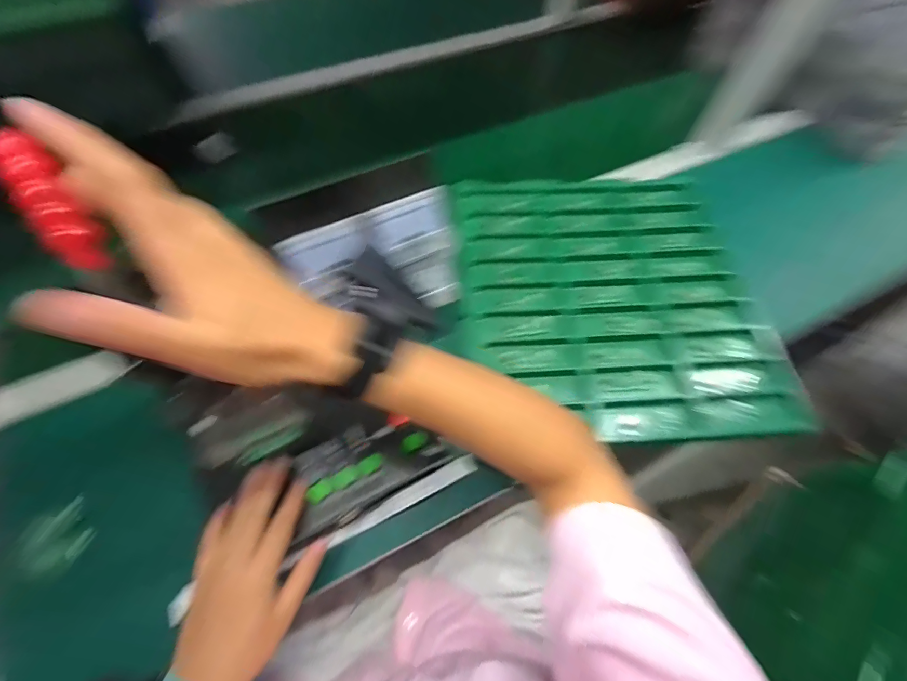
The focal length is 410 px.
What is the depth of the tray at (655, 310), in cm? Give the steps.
Opposite edges: (453, 336), (778, 336)
True size ≈ 42.1 cm
Size in pixels = 778 − 453 = 325 px
Depth = focal length × true size ÷ size in pixels = 410 × 42.1 ÷ 325 = 53.1 cm
